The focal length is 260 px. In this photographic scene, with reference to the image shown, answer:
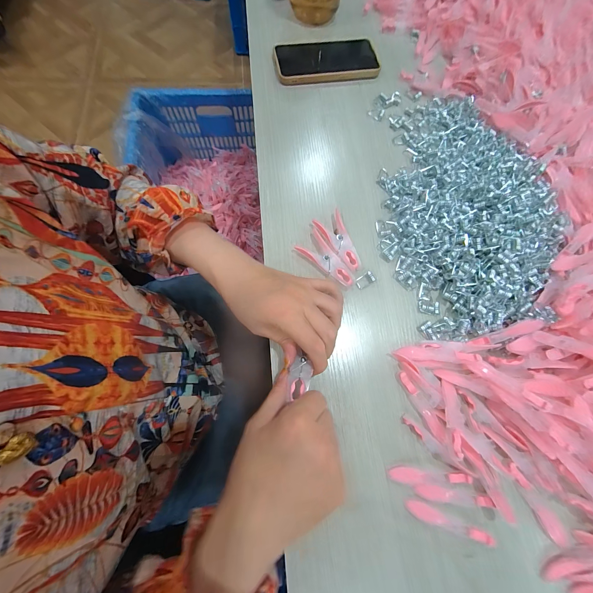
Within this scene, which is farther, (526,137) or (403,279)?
(526,137)

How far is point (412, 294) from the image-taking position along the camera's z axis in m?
0.304

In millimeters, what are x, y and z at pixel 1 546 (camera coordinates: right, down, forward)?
(-164, 139, 143)

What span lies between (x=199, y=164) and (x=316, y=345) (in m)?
1.008

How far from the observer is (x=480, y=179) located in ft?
1.049

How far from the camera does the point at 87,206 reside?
250 mm

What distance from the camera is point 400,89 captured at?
39.6 centimetres

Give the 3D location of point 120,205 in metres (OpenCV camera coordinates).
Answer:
(-0.194, -0.100, 0.284)

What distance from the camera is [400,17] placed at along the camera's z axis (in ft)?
1.438

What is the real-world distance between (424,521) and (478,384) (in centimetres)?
13.8

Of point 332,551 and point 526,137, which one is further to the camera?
point 526,137

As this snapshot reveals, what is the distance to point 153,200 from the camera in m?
0.271

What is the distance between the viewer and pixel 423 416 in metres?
0.264

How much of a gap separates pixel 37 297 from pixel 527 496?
0.454 metres

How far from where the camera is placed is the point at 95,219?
266mm

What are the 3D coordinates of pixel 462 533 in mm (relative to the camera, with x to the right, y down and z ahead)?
(151, 215, 235)

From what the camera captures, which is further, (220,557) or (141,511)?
(141,511)

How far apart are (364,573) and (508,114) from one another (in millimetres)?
561

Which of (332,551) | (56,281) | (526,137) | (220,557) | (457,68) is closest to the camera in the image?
(220,557)

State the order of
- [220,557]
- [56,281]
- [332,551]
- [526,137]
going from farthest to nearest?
[526,137]
[332,551]
[56,281]
[220,557]

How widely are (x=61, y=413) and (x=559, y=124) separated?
0.631 m

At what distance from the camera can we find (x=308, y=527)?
18.1cm

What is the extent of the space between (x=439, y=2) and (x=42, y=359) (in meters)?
0.713
